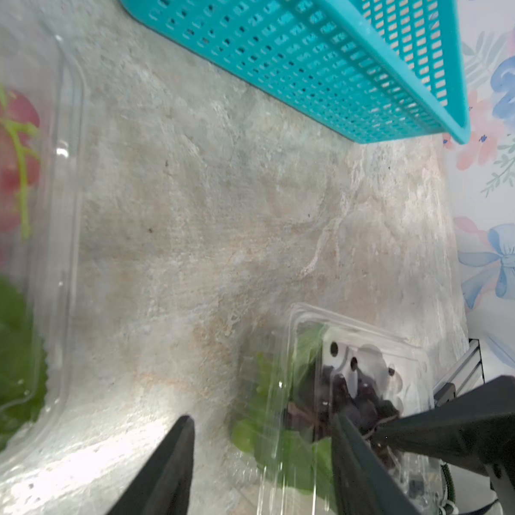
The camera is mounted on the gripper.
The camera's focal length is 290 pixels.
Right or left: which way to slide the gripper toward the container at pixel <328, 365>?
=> right
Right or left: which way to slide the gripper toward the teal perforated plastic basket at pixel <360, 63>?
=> right
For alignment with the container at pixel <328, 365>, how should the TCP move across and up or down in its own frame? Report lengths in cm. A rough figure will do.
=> right 4 cm; down 3 cm
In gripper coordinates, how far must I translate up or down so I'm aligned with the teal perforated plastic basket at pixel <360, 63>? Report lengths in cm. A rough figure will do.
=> up 11 cm
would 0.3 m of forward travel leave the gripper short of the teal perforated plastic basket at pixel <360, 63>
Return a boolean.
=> false
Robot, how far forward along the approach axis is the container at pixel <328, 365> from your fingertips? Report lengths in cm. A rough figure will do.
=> about 6 cm
